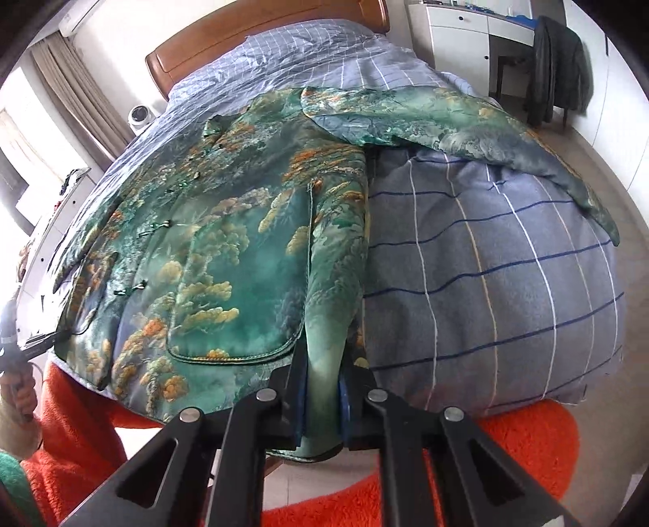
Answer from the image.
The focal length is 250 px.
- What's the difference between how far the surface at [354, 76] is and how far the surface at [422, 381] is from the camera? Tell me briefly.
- 11.7 in, approximately.
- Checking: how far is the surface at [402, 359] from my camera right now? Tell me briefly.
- Approximately 5.7 in.
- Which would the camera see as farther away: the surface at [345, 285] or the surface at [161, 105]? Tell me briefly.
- Probably the surface at [161, 105].
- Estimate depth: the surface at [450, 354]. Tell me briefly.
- Somewhere near 5.2 in.
